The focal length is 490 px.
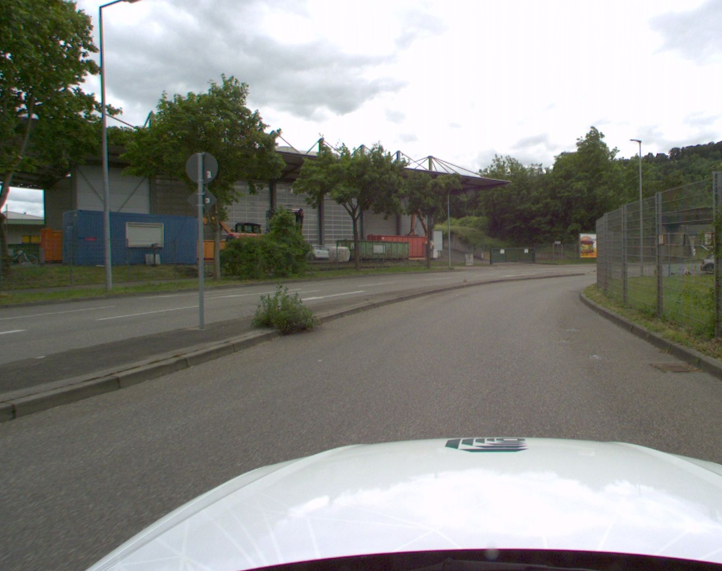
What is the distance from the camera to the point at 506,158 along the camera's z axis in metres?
66.7

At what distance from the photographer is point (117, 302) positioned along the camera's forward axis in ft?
63.7

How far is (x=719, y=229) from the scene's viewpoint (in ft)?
19.6

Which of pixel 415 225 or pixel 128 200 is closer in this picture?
pixel 128 200

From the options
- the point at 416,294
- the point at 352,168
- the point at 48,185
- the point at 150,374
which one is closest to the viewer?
the point at 150,374

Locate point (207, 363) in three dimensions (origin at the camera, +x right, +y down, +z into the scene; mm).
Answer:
(-2022, 1065, 7741)

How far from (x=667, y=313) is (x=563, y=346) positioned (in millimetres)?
2532

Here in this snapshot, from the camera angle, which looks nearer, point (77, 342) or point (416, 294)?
point (77, 342)

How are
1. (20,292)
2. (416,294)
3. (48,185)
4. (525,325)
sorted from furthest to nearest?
1. (48,185)
2. (20,292)
3. (416,294)
4. (525,325)

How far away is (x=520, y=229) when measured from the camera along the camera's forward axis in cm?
6360

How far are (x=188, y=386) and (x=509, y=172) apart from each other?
64753 millimetres

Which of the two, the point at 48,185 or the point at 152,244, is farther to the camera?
the point at 48,185

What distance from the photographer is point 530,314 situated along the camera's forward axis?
449 inches

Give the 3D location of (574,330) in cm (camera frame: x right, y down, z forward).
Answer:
(413, 89, 879)

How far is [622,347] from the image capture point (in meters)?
7.13

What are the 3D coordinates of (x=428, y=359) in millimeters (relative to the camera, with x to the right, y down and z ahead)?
(1030, 1056, 7074)

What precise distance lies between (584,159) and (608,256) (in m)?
51.3

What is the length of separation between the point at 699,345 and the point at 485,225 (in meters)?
71.6

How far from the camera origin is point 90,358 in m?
7.69

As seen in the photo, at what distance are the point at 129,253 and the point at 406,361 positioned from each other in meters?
28.0

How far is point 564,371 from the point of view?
233 inches

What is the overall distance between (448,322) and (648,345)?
4390 millimetres

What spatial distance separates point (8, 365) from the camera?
7.62m
